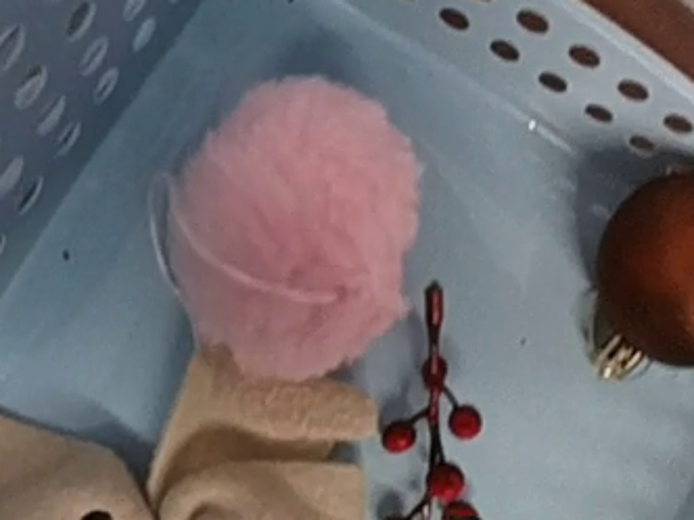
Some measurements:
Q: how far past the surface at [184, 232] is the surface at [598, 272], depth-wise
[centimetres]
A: 3.8 cm
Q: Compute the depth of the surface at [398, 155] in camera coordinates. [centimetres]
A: 13.9 cm
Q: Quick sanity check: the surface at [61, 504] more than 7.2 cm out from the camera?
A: yes
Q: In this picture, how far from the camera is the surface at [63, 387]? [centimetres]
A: 15.4 cm
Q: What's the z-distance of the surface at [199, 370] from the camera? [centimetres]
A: 15.1 cm
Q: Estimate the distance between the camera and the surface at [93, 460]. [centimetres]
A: 14.7 cm
